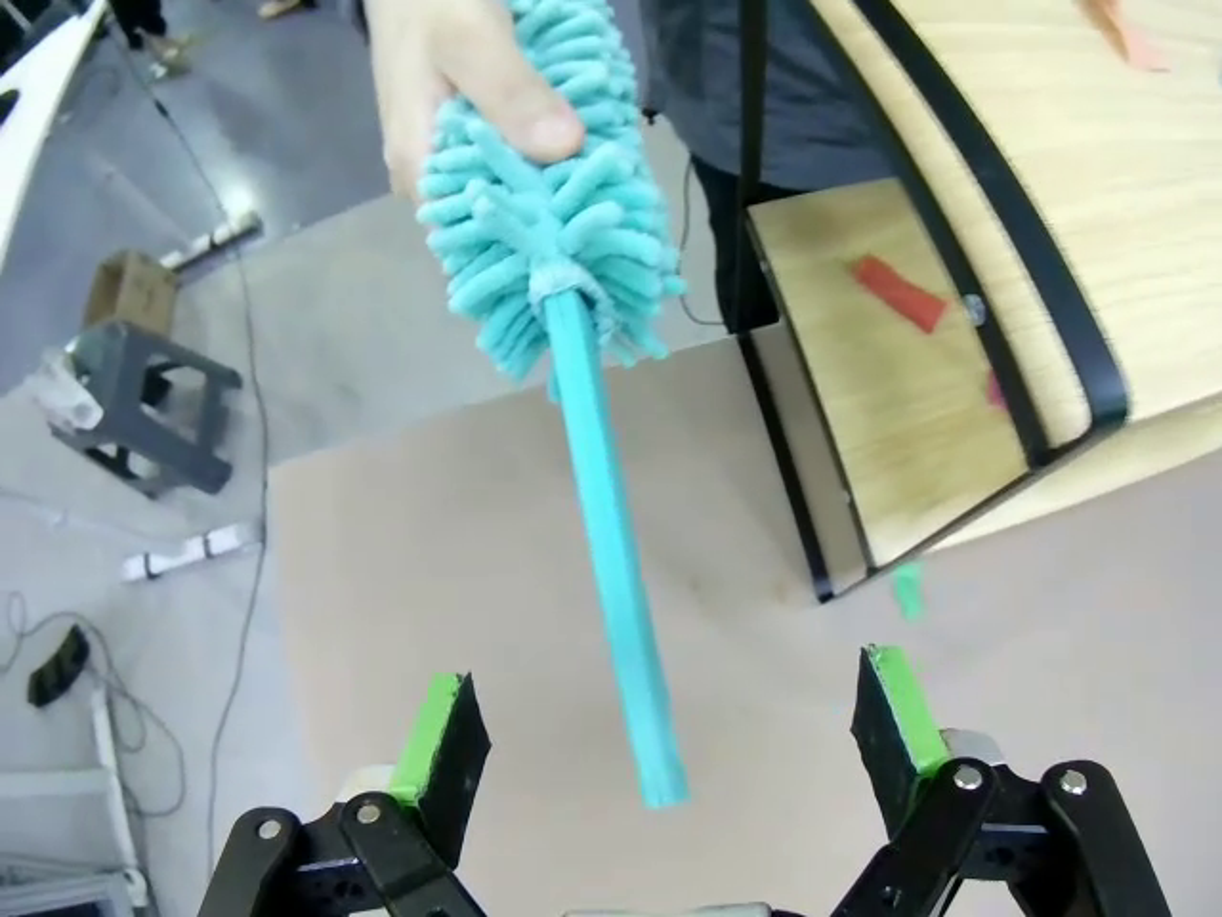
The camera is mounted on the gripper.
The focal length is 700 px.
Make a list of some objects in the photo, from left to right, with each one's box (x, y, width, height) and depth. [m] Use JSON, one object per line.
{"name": "gray plastic stool", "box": [52, 319, 190, 178], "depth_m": 1.261}
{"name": "cardboard box", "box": [82, 250, 96, 86], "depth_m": 1.589}
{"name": "wooden shelf unit", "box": [748, 0, 474, 577], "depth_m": 0.141}
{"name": "red tape piece", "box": [852, 256, 95, 78], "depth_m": 0.325}
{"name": "green tape piece", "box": [892, 562, 34, 59], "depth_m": 0.439}

